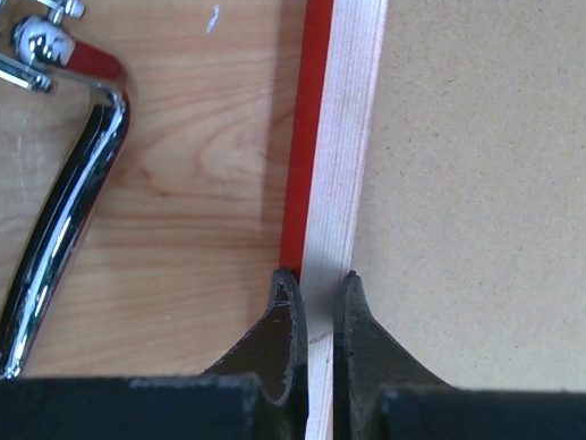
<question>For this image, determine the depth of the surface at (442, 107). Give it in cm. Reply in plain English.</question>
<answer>Somewhere near 15.7 centimeters.</answer>
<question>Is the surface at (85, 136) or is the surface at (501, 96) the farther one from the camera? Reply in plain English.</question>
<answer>Probably the surface at (501, 96).</answer>
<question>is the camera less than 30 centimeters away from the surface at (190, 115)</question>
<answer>yep</answer>
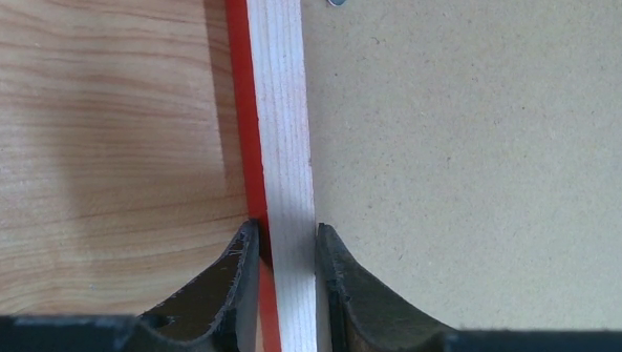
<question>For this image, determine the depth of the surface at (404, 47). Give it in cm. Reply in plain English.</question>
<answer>Somewhere near 15.7 centimeters.</answer>
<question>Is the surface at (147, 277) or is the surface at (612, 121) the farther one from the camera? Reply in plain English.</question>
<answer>Probably the surface at (612, 121).</answer>
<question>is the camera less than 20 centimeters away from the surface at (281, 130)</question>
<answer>yep</answer>
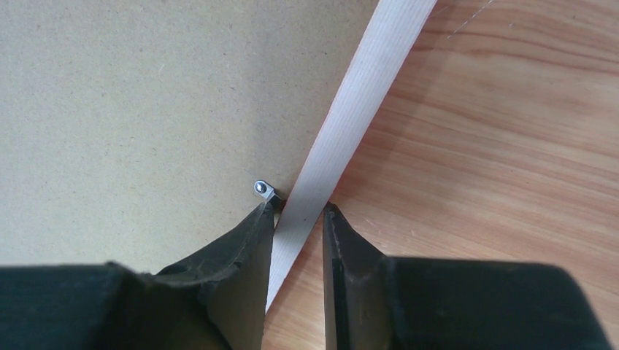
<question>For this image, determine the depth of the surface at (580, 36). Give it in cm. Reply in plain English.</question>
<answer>Somewhere near 10.2 centimeters.</answer>
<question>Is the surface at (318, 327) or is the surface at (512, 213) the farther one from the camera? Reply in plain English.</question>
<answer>Probably the surface at (318, 327).</answer>
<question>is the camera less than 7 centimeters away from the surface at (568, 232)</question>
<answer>nope</answer>
